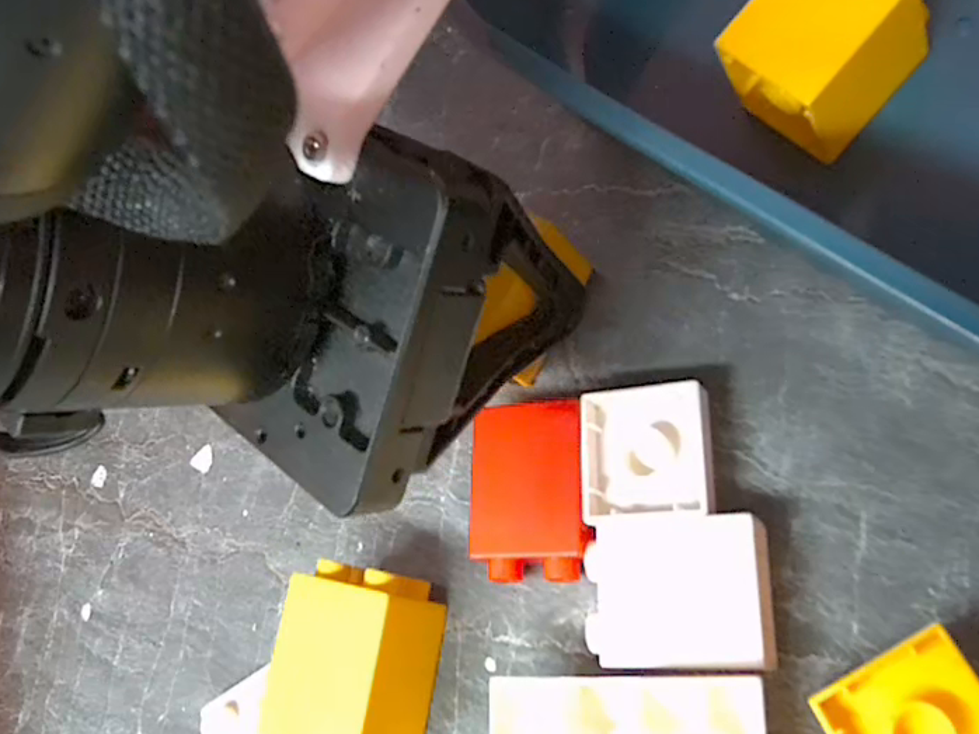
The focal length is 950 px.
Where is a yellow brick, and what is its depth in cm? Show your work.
Pixel: (354, 667)
Opposite edges: (273, 652), (433, 682)
Size in pixels = √((433 - 273)² + (682 - 652)²) = 163 px
True size ≈ 4.2 cm
Depth = focal length × true size / size in pixels = 950 × 4.2 / 163 = 24.5 cm
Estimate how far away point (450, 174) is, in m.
0.184
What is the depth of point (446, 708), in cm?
25.4
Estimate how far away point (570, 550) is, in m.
0.237
